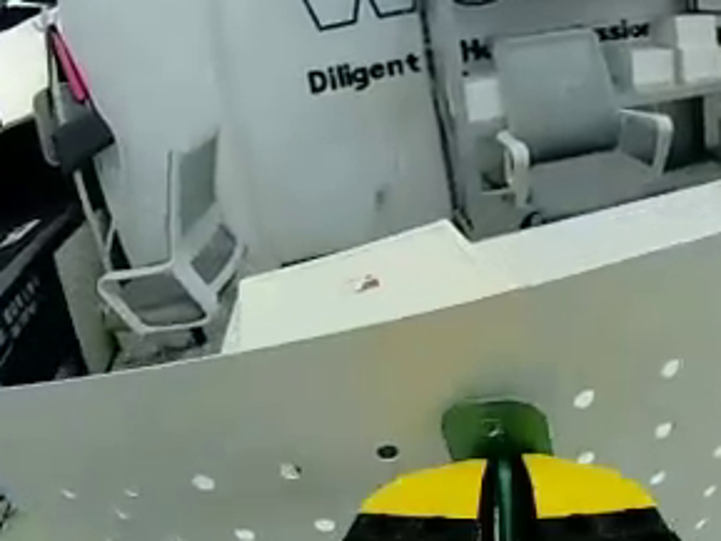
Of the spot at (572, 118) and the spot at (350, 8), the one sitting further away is the spot at (350, 8).
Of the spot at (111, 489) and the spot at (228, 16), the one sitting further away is the spot at (228, 16).
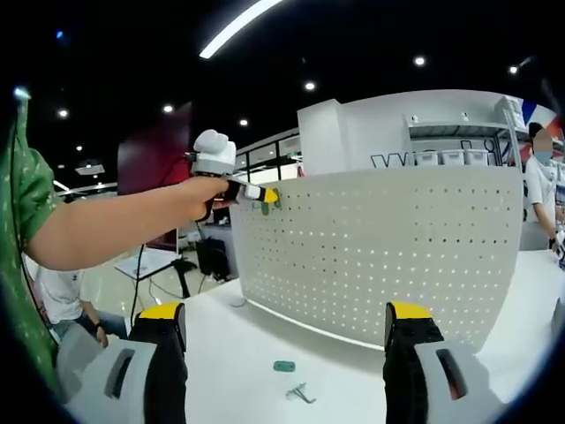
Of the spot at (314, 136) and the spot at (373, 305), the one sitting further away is the spot at (314, 136).
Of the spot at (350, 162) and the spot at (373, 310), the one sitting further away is the spot at (350, 162).
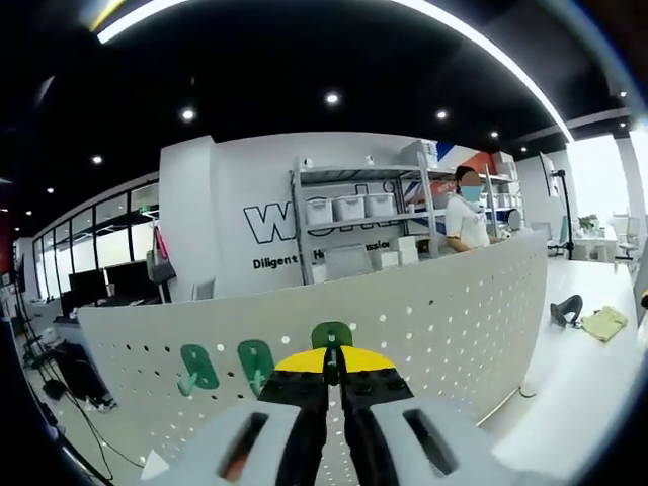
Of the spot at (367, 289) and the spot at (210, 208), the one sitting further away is the spot at (210, 208).
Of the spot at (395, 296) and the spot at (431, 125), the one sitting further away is the spot at (431, 125).
